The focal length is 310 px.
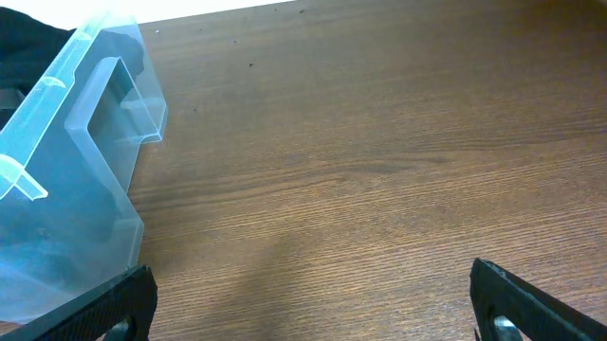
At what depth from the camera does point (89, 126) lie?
0.21 metres

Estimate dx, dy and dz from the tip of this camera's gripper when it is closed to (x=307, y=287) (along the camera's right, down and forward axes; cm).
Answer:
(0.5, 4.7, 11.8)

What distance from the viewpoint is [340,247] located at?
231 mm

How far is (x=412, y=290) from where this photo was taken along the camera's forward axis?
0.21m

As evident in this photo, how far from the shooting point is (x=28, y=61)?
0.687 feet

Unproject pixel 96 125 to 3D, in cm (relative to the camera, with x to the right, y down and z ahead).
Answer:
(-15.0, -3.2, 22.4)

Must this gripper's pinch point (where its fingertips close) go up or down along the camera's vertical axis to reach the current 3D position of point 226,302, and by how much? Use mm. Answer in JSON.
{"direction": "down", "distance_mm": 57}

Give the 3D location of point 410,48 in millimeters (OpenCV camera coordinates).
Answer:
(147, -162, 410)

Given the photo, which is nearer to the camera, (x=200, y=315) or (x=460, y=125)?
(x=200, y=315)

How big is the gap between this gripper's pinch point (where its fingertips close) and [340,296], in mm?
127

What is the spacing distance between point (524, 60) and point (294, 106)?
11.45 inches

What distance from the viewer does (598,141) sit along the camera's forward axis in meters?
0.28

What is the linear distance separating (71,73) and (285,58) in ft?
0.94

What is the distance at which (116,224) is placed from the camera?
224 millimetres

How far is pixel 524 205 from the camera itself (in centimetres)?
24.3

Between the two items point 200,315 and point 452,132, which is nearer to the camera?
point 200,315

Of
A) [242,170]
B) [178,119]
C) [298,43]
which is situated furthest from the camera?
[298,43]

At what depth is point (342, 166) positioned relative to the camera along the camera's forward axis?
0.28 m

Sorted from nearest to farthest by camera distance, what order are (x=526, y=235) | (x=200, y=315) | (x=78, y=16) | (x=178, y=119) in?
(x=200, y=315)
(x=526, y=235)
(x=178, y=119)
(x=78, y=16)

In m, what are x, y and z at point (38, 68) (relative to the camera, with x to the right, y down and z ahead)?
(-0.171, -0.066, 0.199)

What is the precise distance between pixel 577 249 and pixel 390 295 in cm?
14.0

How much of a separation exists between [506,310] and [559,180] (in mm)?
247

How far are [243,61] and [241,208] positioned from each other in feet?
0.79

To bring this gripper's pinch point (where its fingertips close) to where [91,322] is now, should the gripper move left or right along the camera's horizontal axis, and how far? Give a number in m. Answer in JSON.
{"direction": "left", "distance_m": 0.048}

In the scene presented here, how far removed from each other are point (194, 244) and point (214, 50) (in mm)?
311

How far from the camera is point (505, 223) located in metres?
0.23

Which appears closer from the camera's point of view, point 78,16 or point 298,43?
point 298,43
